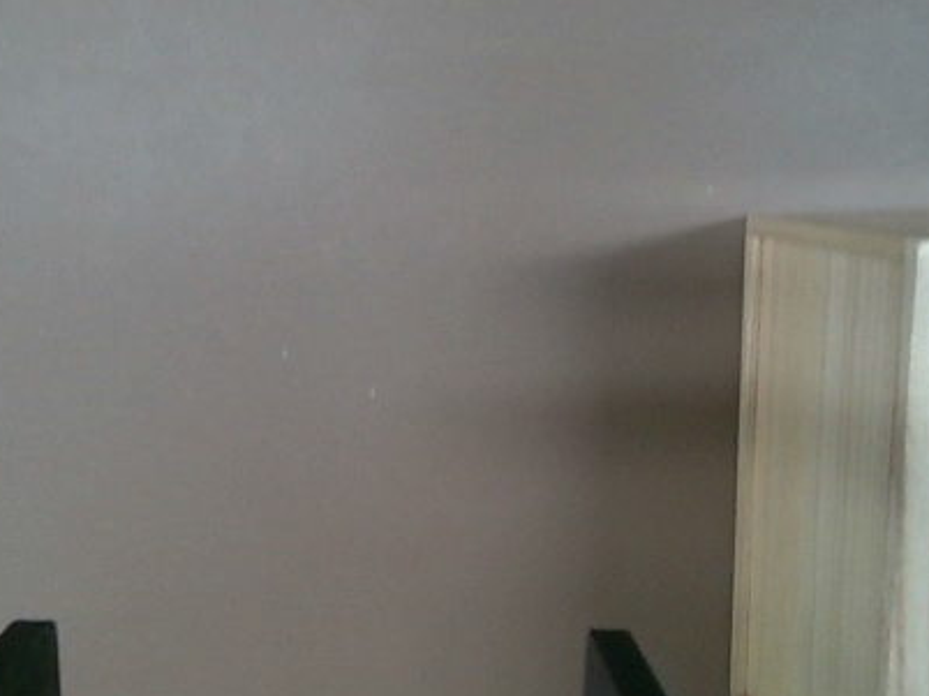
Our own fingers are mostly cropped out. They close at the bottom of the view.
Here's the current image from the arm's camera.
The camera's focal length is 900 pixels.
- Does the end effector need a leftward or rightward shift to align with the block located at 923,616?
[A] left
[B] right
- B
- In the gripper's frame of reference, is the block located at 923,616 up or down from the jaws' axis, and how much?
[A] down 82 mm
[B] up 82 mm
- A
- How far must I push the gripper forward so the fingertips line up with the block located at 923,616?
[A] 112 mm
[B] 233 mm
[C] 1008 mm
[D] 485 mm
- B
